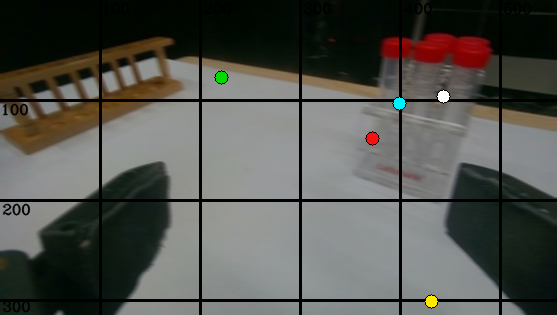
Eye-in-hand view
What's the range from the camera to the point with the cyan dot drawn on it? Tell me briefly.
It's about 23.4 centimetres away.

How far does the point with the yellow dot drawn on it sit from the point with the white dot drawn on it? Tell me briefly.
Roughly 15.0 centimetres.

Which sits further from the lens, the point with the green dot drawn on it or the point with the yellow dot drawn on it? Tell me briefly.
It's the point with the green dot drawn on it.

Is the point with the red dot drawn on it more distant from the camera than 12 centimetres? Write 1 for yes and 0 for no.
1

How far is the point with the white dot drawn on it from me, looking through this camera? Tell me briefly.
Roughly 22.4 centimetres.

